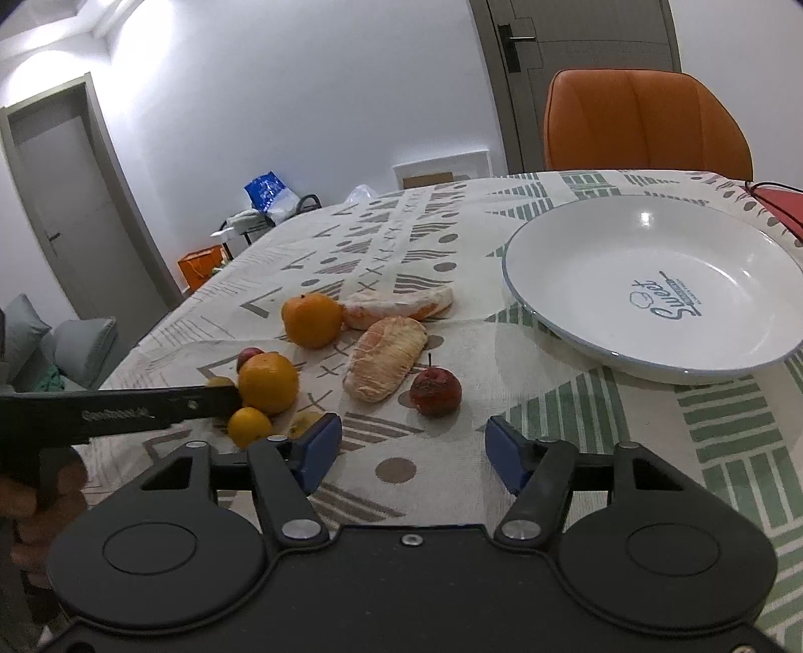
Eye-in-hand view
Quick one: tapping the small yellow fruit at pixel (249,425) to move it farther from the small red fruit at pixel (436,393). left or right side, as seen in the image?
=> Right
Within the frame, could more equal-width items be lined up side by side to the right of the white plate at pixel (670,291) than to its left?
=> No
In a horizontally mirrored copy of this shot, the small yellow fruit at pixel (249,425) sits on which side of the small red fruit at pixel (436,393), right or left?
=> Right
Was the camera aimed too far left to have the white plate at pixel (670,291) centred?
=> Yes
